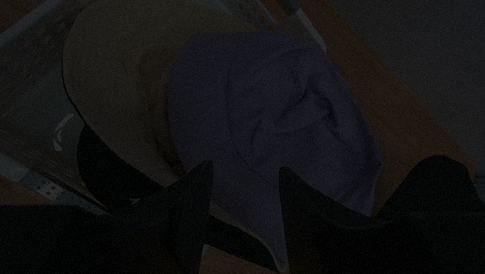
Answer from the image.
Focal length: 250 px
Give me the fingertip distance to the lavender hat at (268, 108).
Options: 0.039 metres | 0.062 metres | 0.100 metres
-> 0.100 metres
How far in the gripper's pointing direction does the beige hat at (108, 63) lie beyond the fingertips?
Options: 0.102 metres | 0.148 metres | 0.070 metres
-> 0.102 metres
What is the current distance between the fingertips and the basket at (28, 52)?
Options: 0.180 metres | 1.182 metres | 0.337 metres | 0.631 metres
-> 0.180 metres
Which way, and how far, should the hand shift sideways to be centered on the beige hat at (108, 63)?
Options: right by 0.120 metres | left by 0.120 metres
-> left by 0.120 metres
